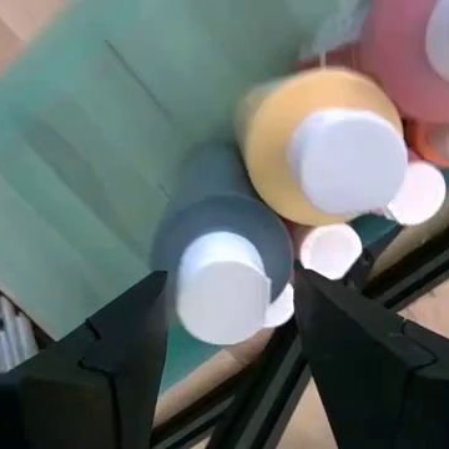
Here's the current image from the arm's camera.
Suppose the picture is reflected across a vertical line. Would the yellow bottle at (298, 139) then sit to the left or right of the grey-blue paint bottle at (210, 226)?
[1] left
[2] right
[1] left
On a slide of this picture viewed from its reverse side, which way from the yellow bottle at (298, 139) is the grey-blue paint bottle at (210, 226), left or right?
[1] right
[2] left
[1] right
